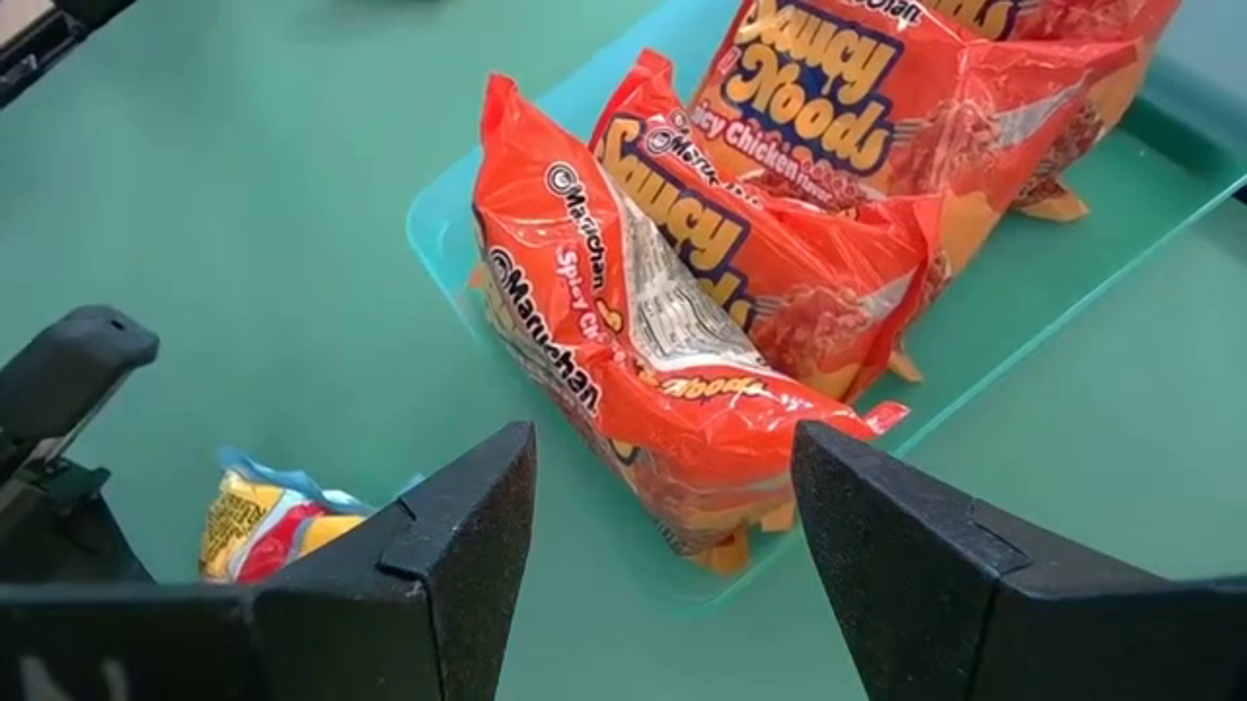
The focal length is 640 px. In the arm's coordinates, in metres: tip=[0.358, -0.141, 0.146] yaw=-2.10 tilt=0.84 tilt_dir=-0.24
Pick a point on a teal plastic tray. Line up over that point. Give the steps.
Teal plastic tray: at (439, 222)
Going straight down, the gripper lands at: (767, 555)
Gap right in the image ≈ -0.107 m
Gap up in the image ≈ 0.120 m
Image right, in the arm's axes = (cos(yaw), sin(yaw)) = (cos(-2.10), sin(-2.10)) = (-0.505, -0.863)
Image up, in the arm's axes = (-sin(yaw), cos(yaw)) = (0.863, -0.505)
Move = gap right × image right + gap up × image up = -0.107 × (-0.505, -0.863) + 0.120 × (0.863, -0.505) = (0.158, 0.032) m
Target = tip + move = (0.358, -0.141) + (0.158, 0.032) = (0.516, -0.109) m
Distance to move = √(0.158² + 0.032²) = 0.161 m
Already lined up (within 0.02 m)? 0.161 ≥ 0.02, so no
